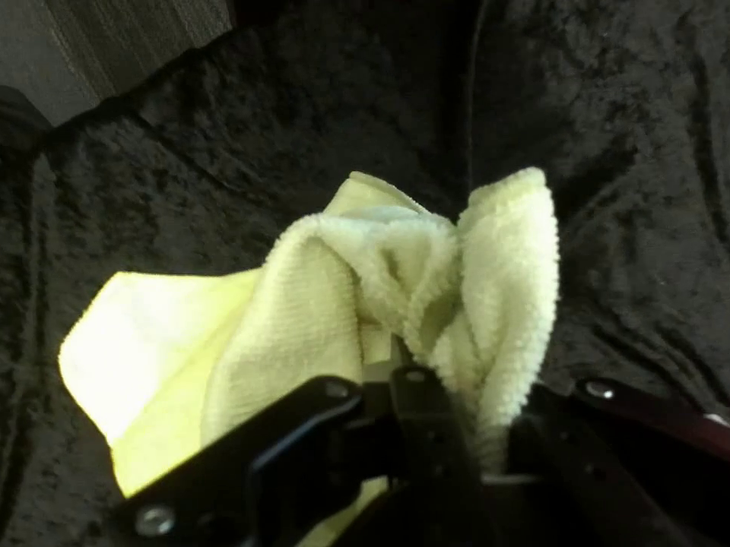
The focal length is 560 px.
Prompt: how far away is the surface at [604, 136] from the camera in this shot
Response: Depth: 363 millimeters.

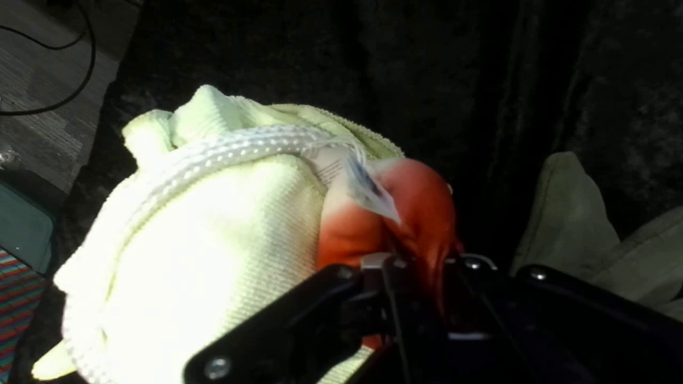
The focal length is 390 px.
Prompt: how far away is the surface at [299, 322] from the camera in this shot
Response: Depth: 98 millimeters.

